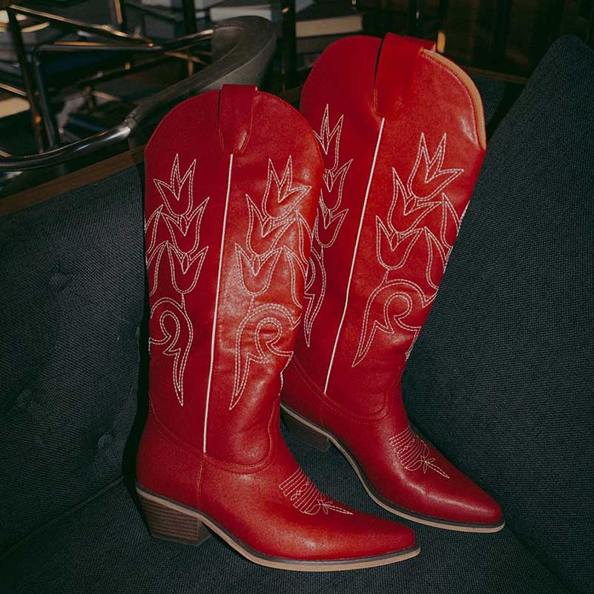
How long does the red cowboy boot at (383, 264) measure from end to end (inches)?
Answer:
16.5 in
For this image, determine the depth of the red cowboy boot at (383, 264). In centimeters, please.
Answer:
85.1 cm
